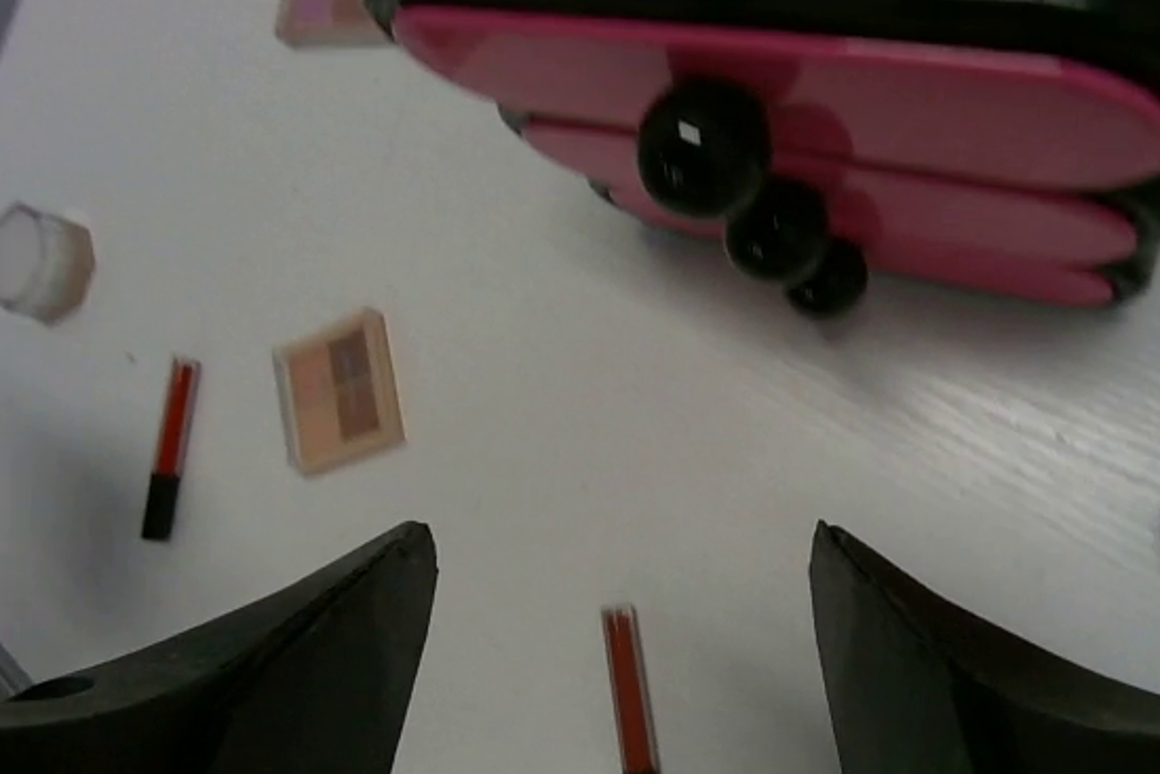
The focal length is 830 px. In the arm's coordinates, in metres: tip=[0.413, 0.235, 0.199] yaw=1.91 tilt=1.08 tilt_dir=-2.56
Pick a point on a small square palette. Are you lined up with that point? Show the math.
Small square palette: at (334, 376)
Where the gripper would land if it went straight down: (832, 558)
Error right in the image: about -0.248 m
Error up in the image: about 0.091 m
Image right, in the arm's axes = (cos(yaw), sin(yaw)) = (cos(1.91), sin(1.91)) = (-0.333, 0.943)
Image up, in the arm's axes = (-sin(yaw), cos(yaw)) = (-0.943, -0.333)
Move = error right * image right + error up * image up = -0.248 * (-0.333, 0.943) + 0.091 * (-0.943, -0.333) = (-0.003, -0.264) m
Goal = tip + move = (0.413, 0.235) + (-0.003, -0.264) = (0.410, -0.029) m
Length of the move = sqrt((-0.003)^2 + (-0.264)^2) = 0.264 m
Lined up (within 0.02 m)? 0.264 >= 0.02, so no
